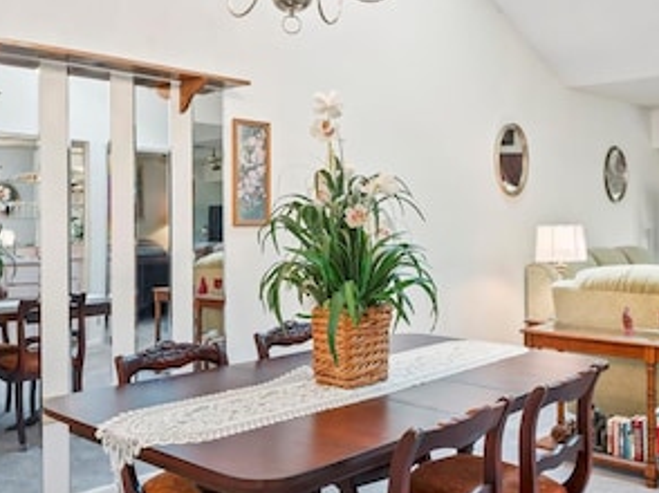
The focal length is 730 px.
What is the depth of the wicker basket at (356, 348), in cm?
214.5
